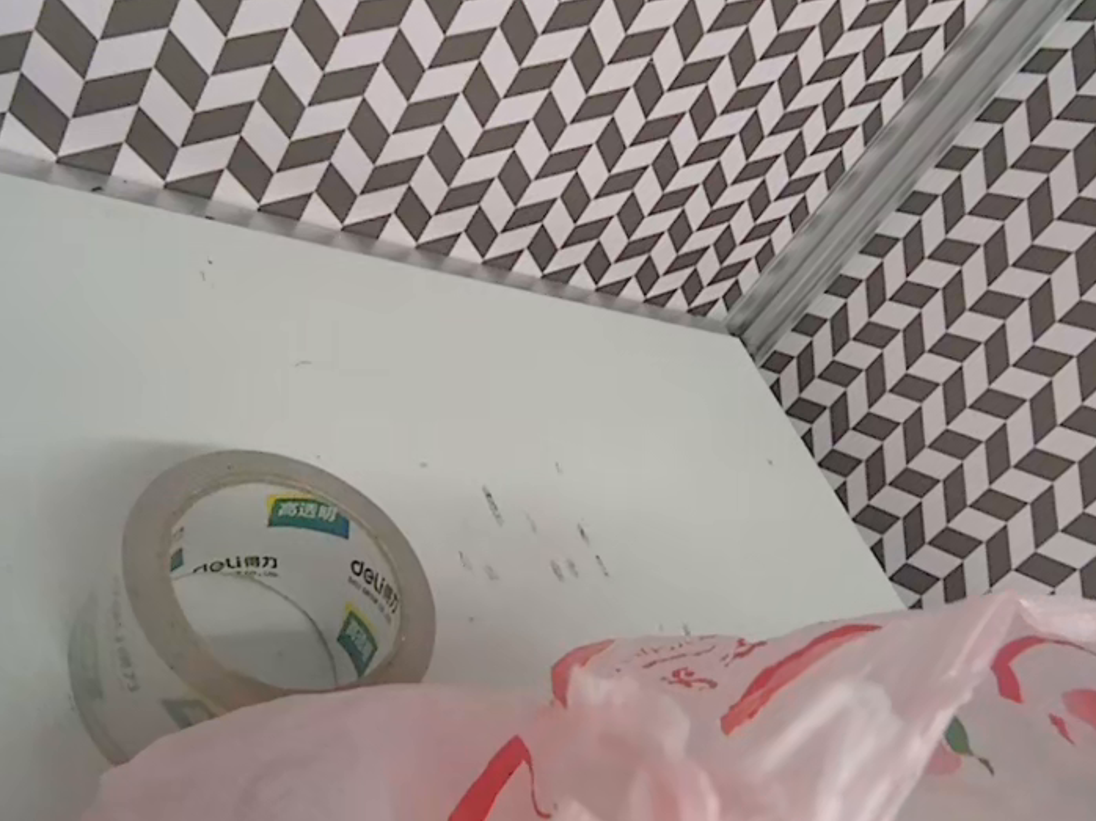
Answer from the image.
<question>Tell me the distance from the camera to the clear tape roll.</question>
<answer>36.9cm.</answer>
